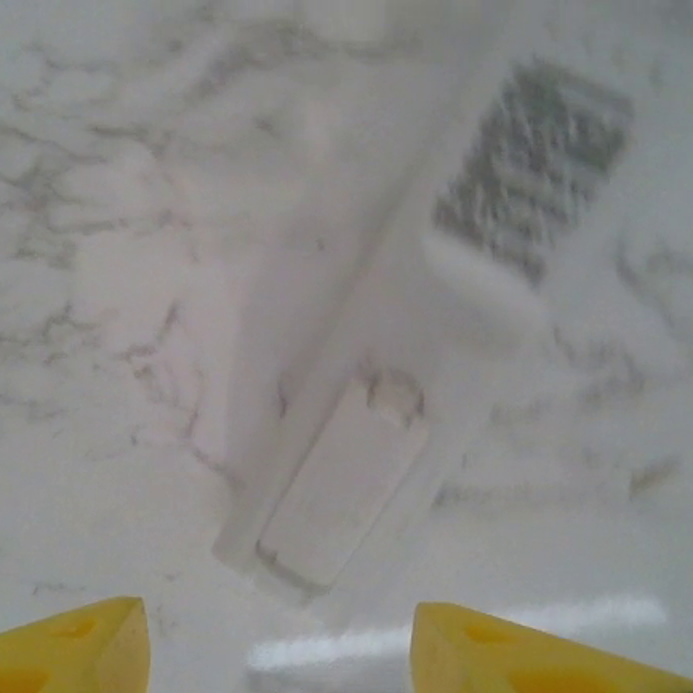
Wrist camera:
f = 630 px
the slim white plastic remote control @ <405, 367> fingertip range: 3.5 inches
